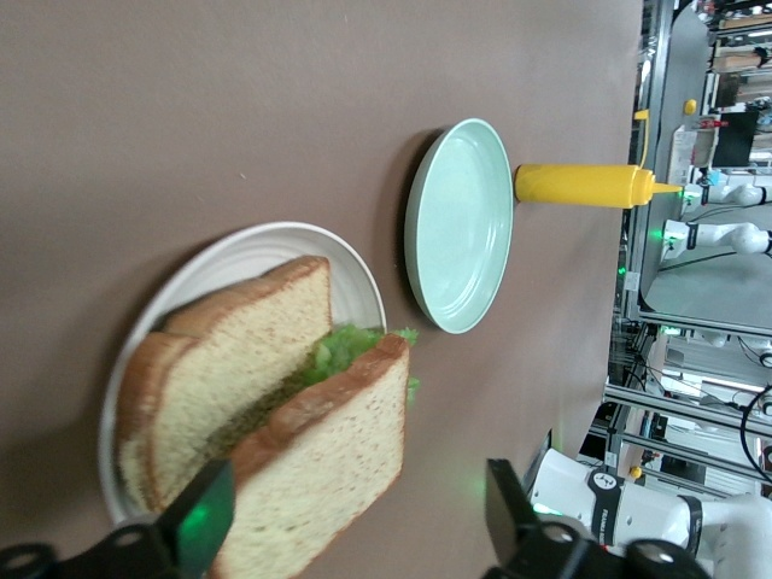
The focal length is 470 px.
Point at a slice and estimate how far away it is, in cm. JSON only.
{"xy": [326, 457], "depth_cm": 22.9}
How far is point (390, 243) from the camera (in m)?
0.381
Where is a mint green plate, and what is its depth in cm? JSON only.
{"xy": [460, 216], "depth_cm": 46.3}
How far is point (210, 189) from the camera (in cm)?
24.1
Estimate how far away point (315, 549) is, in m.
0.242
